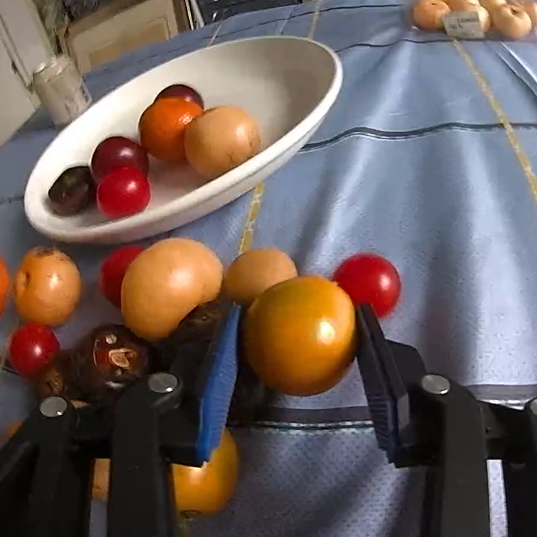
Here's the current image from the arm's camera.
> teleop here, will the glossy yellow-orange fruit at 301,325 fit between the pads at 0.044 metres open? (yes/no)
yes
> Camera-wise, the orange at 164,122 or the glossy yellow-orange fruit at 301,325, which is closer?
the glossy yellow-orange fruit
